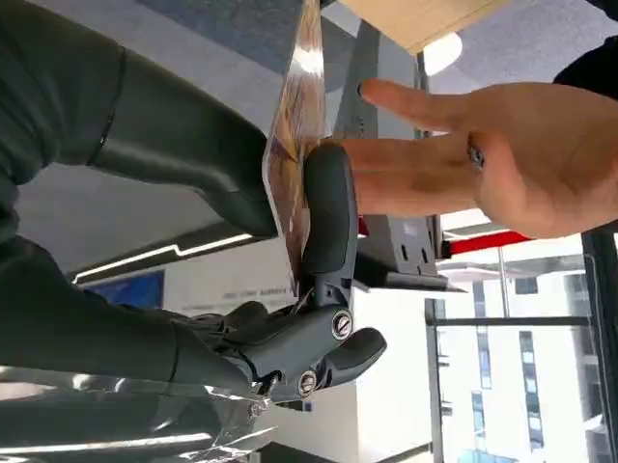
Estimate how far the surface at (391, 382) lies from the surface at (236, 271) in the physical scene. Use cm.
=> 199
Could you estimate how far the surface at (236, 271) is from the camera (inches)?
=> 177
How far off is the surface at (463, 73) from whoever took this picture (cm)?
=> 202
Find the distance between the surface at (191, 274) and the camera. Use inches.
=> 203
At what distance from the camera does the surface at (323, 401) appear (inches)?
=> 131
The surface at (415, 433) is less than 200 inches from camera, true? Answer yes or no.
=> Yes
